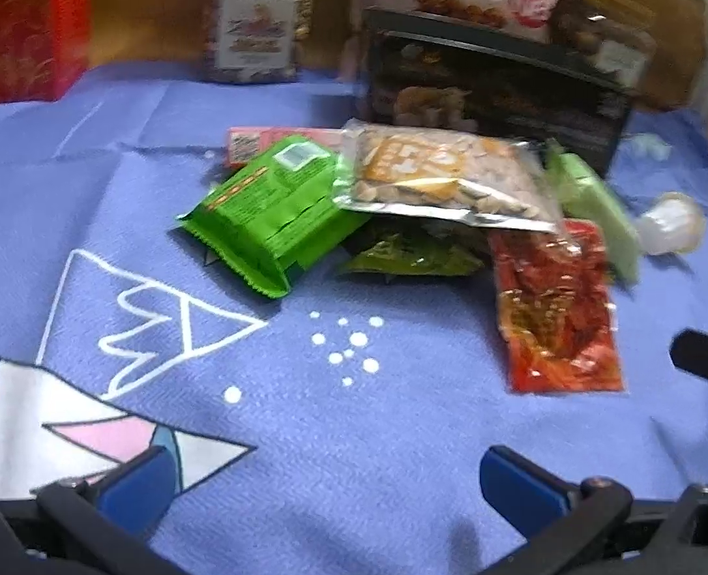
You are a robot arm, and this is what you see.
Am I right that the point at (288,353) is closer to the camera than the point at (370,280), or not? yes
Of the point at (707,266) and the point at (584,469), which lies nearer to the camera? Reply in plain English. The point at (584,469) is closer.
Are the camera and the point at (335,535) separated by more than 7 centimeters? yes
